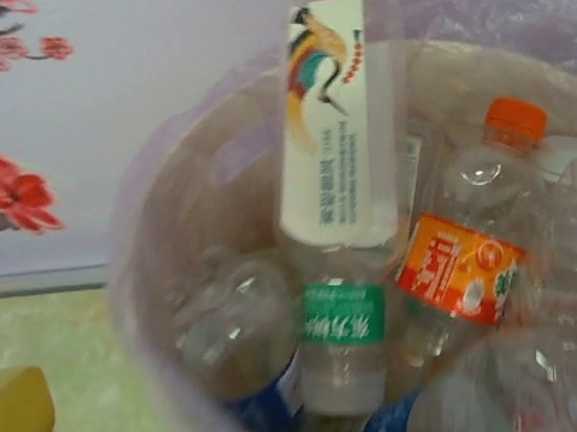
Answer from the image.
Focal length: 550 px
What's the range from the camera to the bin at column 146, row 257?
a) 10.0 inches
b) 20.9 inches
c) 14.4 inches
a
What's the range from the camera to the spot at column 488, row 123?
a) 6.1 inches
b) 11.3 inches
c) 3.3 inches
b
What's the range from the camera to the orange cap at column 515, row 119?
a) 21.6 inches
b) 2.8 inches
c) 11.0 inches
d) 5.6 inches
c
What's the range from the camera to the spot at column 208, row 85?
a) 30.1 inches
b) 17.4 inches
c) 10.1 inches
b
